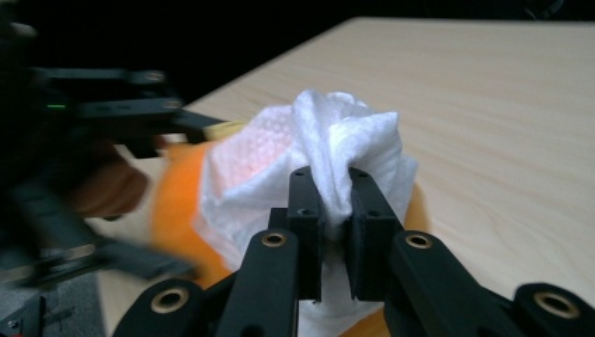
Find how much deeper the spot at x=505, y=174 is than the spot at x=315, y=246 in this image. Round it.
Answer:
6 in behind.
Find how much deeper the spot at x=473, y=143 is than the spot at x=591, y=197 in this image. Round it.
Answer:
3 in behind.
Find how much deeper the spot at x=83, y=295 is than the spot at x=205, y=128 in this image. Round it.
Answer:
40 in behind.
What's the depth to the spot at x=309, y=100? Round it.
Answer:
Roughly 4 in.
